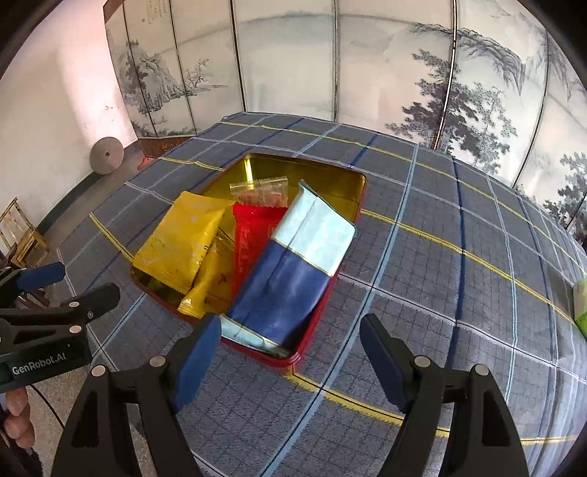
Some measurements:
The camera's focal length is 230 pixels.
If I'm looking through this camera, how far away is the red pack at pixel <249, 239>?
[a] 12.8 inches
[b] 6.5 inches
b
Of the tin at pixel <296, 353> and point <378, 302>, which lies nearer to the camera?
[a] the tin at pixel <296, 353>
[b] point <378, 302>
a
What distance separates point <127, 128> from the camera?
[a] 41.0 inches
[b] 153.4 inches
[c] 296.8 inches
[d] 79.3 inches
d
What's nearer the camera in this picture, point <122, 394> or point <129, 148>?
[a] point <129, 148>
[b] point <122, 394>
b
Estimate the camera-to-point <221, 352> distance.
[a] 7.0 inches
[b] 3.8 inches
a
